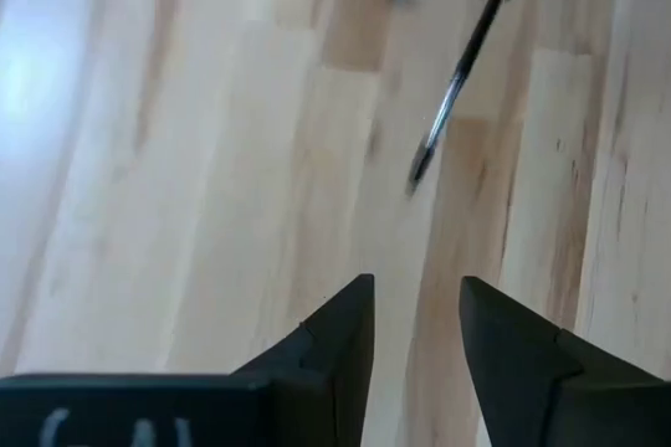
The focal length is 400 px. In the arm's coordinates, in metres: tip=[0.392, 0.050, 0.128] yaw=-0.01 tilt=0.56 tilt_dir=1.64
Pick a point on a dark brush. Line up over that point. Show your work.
Dark brush: pixel (454, 86)
Going straight down, the gripper lands at: (418, 304)
Error right in the picture ≈ 0.024 m
Error up in the picture ≈ 0.127 m
Picture right, in the arm's axes = (cos(yaw), sin(yaw)) = (cos(-0.01), sin(-0.01)) = (1.000, -0.010)
Picture up, in the arm's axes = (-sin(yaw), cos(yaw)) = (0.010, 1.000)
Move = error right * picture right + error up * picture up = 0.024 * (1.000, -0.010) + 0.127 * (0.010, 1.000) = (0.025, 0.127) m
Target = tip + move = (0.392, 0.050) + (0.025, 0.127) = (0.417, 0.177) m
Length of the move = sqrt(0.025^2 + 0.127^2) = 0.129 m
Already lined up (within 0.02 m)? 0.129 >= 0.02, so no
